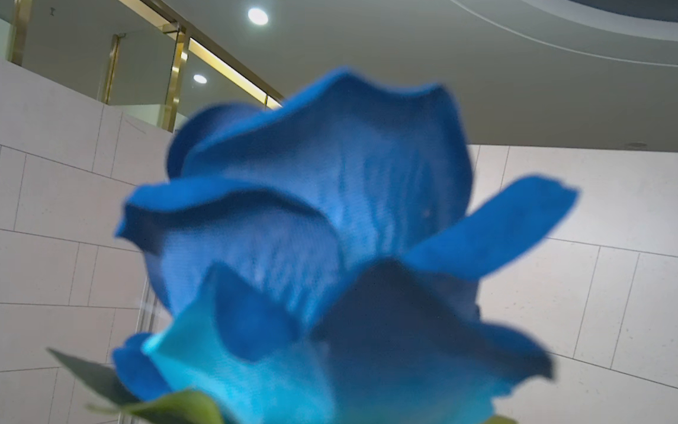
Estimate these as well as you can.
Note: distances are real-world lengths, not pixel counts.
Operator: What is the direct line distance between the spot at pixel (599, 292) and the spot at pixel (631, 324)?
Robot: Close to 45 millimetres.
Operator: Depth reading at the spot at pixel (40, 219)?
Robot: Close to 694 millimetres.
Operator: Judging from the image, how far is the spot at pixel (40, 219) from the spot at pixel (555, 151)?
Robot: approx 837 millimetres
Operator: between the spot at pixel (138, 408) and the spot at pixel (599, 292) which is further from camera
Robot: The spot at pixel (599, 292) is more distant.
Operator: Checking: how far is the spot at pixel (631, 324) from my camera right now?
Robot: I'd estimate 473 millimetres.
